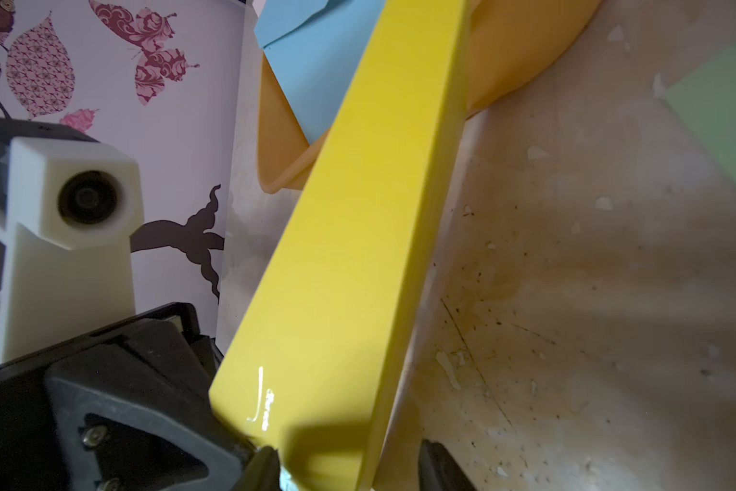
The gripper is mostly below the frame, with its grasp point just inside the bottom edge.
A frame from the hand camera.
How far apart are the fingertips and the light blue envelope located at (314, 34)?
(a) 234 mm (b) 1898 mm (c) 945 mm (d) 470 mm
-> a
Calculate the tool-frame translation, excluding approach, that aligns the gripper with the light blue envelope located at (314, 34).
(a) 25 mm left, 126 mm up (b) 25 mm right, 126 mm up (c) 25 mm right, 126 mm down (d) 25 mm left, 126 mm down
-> a
